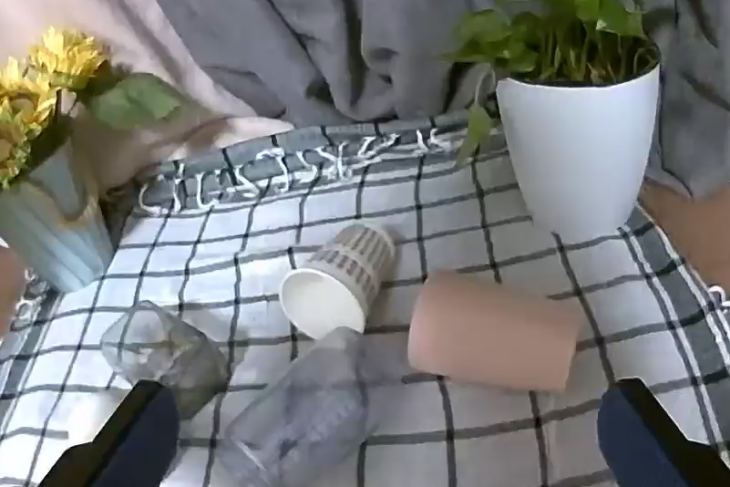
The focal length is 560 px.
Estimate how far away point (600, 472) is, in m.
0.307
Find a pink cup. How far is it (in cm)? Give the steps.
Location: (478, 333)
Opposite edges: (413, 315), (573, 355)
Apparent size = sqrt((573 - 413)^2 + (355 - 315)^2) = 165 px
Actual size: about 10.6 cm
Depth = focal length * actual size / apparent size = 560 * 10.6 / 165 = 36.0 cm
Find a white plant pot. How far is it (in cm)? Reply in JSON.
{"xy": [579, 143], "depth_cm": 40.7}
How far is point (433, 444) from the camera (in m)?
0.354
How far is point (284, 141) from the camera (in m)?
0.636
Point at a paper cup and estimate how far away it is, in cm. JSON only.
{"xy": [331, 292], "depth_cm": 41.1}
